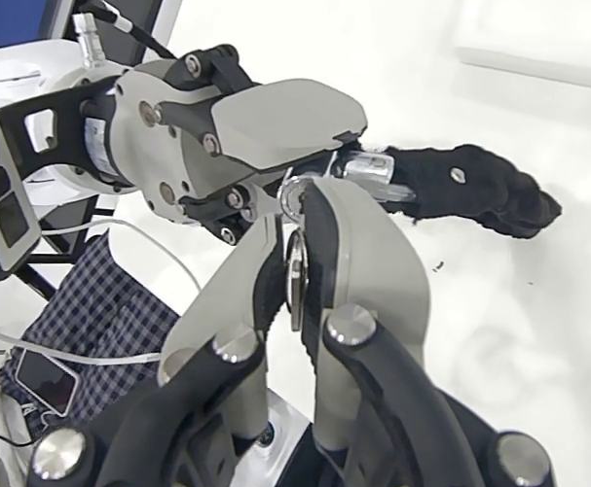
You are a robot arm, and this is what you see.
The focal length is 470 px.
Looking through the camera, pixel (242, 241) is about 12 centimeters away.
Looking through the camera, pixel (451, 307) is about 43 centimeters away.
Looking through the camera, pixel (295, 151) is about 16 centimeters away.
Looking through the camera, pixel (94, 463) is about 7 centimeters away.
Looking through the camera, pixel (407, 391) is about 8 centimeters away.
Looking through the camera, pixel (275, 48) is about 55 centimeters away.
